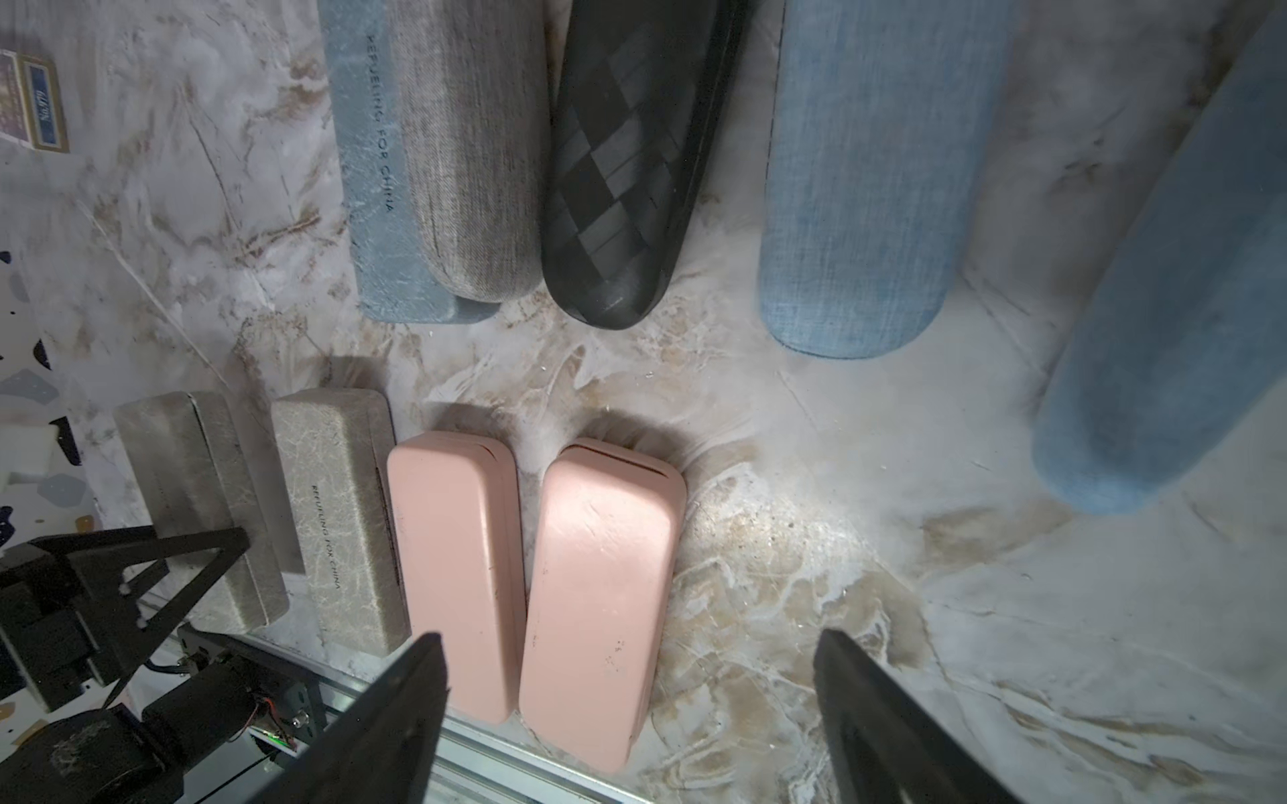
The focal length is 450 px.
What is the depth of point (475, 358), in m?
0.252
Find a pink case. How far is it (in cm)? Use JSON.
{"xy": [614, 495], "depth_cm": 20.1}
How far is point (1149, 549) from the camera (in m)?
0.160
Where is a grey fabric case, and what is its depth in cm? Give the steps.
Pixel: (176, 428)
Edges: (165, 395), (244, 632)
Apparent size = sqrt((244 - 165)**2 + (632 - 395)**2) = 250 px
Real size ~ 15.4 cm
Depth = focal length * real size / apparent size = 450 * 15.4 / 250 = 27.7 cm
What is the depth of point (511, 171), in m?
0.176
